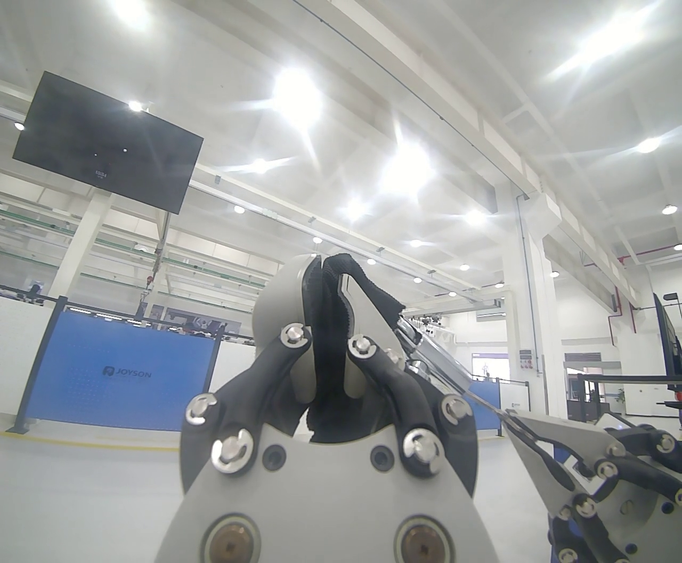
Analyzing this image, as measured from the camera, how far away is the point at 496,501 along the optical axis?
204.3 cm

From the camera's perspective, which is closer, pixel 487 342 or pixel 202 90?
pixel 202 90

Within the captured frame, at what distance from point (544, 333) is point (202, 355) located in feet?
22.742

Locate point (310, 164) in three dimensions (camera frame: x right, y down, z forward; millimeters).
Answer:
(-401, -2318, 5022)

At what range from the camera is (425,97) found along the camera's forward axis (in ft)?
11.937

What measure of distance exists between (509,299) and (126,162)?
757.4cm

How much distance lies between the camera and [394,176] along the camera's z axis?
5.099m

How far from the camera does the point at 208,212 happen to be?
6.042 metres

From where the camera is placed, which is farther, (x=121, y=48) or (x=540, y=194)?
(x=540, y=194)

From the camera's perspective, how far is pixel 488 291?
6.732m

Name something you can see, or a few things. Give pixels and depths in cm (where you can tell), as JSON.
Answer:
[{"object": "tall white column", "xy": [520, 278], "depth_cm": 590.5}, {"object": "padlock", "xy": [435, 359]}, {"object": "high white ceiling", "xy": [479, 80], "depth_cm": 374.5}, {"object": "dark screen", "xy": [106, 142], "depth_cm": 211.2}, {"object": "blue barrier", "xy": [117, 384], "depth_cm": 229.6}]

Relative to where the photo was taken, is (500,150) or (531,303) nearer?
(500,150)

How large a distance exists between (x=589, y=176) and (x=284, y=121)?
6411 mm

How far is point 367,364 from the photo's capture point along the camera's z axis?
0.084m

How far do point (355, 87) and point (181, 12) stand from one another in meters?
2.643

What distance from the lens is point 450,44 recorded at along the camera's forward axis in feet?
10.971

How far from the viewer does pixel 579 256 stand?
7.186m

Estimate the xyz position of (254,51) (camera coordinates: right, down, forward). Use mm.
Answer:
(-1128, -3391, 3584)
